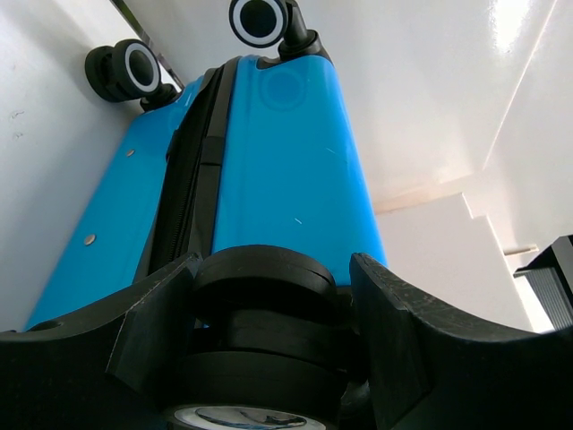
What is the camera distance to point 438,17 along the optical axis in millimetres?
500

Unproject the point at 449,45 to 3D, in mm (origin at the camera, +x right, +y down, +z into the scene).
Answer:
(254, -276, 547)

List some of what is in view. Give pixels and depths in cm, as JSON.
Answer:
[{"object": "black caster wheel", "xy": [260, 305], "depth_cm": 11.0}]

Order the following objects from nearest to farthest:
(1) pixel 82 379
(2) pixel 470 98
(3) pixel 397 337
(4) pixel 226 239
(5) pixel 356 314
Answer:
(1) pixel 82 379, (3) pixel 397 337, (5) pixel 356 314, (4) pixel 226 239, (2) pixel 470 98

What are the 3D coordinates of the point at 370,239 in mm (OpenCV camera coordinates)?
(43, 10, 187)

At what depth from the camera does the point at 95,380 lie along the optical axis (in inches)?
2.60

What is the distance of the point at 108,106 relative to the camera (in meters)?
0.358

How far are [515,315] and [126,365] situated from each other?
906 mm

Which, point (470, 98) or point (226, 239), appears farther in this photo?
point (470, 98)

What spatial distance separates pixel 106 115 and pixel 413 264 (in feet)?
2.543

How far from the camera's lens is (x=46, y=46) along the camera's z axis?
0.975 ft

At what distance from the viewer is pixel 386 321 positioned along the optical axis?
0.093 m

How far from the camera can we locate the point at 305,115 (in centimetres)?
26.6

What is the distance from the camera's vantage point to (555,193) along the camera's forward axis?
1.078 metres

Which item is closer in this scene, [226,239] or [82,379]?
[82,379]

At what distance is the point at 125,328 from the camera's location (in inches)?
3.07

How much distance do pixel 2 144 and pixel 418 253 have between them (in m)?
0.863

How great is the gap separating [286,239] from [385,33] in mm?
451
